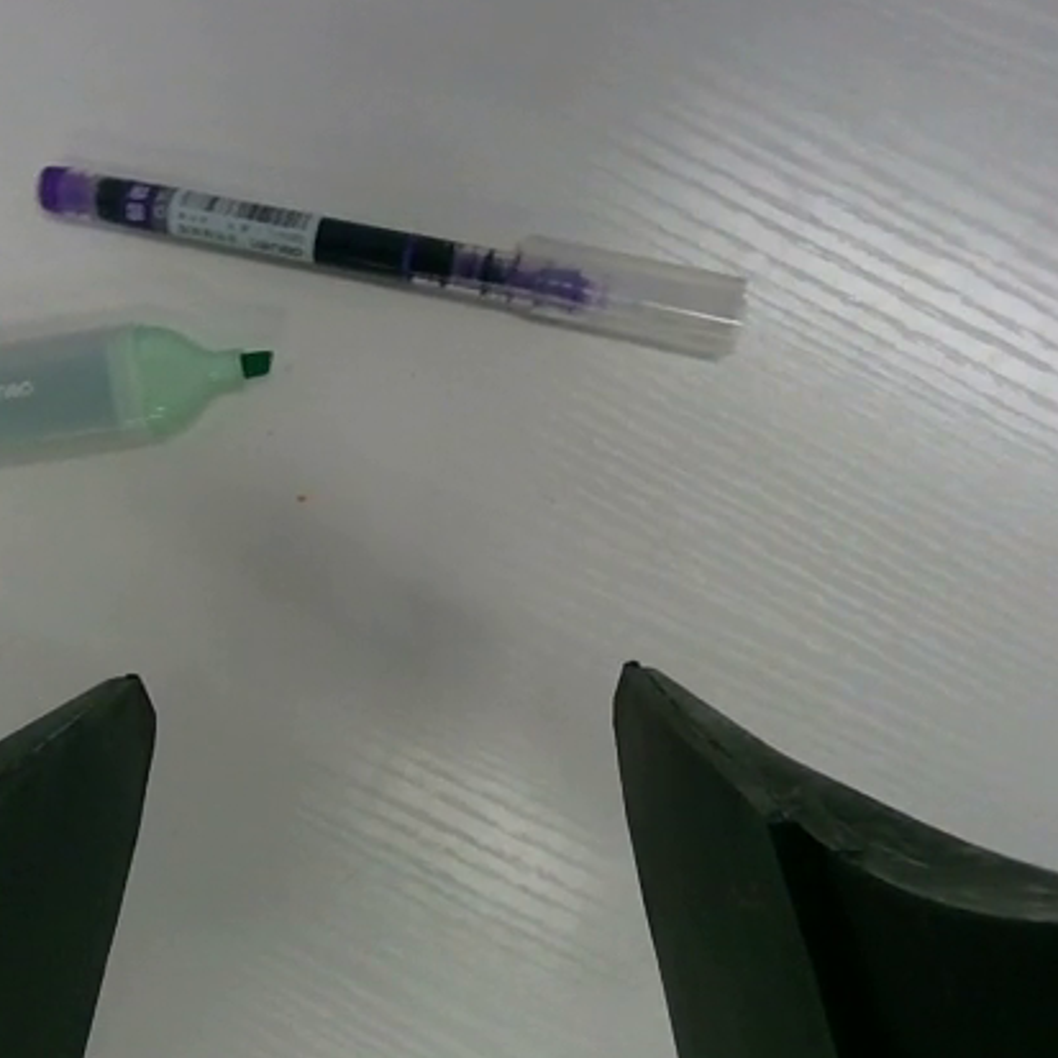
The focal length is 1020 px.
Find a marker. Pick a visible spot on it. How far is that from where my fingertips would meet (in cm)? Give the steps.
Where the fingertips would meet: pixel (381, 694), depth: about 14.9 cm
Marker: pixel (649, 301), depth: about 19.5 cm
Forward = object depth - fingertip depth = 19.5 - 14.9 = 4.6 cm
Right of the fingertips: about 5.0 cm
Down from the fingertips: about -7.0 cm
Total distance = sqrt(forward^2 + right^2 + down^2) = sqrt(4.6^2 + 5.0^2 + (-7.0)^2) = 9.8 cm
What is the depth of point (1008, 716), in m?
0.20
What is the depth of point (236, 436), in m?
0.21
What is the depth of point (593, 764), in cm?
21.4
